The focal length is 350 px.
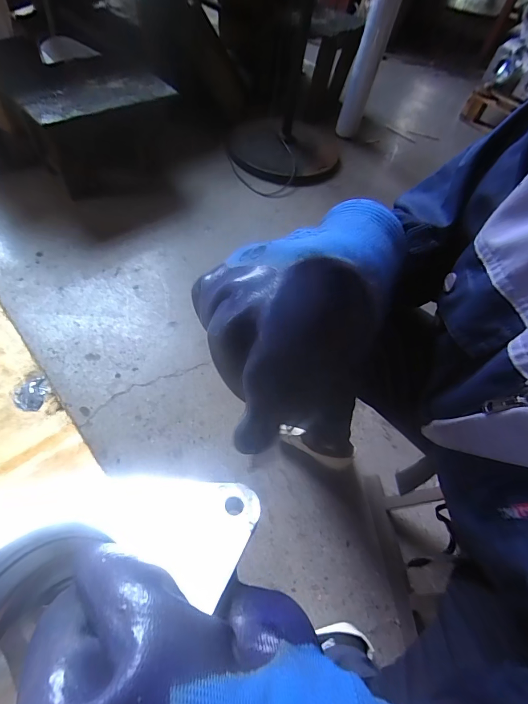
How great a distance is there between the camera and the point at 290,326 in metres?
0.167

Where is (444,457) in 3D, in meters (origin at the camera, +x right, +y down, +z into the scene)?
(0.148, 0.087, 0.301)

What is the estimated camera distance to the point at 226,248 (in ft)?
3.504

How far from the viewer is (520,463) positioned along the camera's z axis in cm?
22.6

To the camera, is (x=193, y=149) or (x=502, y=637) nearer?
(x=502, y=637)

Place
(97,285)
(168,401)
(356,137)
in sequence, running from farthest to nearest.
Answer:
(356,137) → (97,285) → (168,401)

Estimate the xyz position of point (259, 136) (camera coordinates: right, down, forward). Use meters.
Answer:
(-0.021, -0.790, 1.271)

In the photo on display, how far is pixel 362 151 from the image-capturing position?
1447mm

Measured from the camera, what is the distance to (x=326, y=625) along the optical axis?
0.591 meters

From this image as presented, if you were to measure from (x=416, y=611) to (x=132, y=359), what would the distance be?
716 millimetres

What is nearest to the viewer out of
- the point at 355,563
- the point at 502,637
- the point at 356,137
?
the point at 502,637

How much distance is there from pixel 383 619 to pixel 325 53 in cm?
180.1

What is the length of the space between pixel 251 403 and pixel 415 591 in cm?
64.1

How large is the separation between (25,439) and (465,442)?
30.4 cm

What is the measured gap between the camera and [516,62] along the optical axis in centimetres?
151.9

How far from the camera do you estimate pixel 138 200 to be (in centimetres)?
111.5

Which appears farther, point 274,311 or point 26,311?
point 26,311

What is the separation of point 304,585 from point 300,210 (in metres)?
1.069

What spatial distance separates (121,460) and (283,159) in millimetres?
1134

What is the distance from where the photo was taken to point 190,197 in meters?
1.153

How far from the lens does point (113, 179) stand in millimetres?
1063

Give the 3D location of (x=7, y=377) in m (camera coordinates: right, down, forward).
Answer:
(-0.190, 0.018, 0.250)

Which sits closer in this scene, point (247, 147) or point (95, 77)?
point (95, 77)
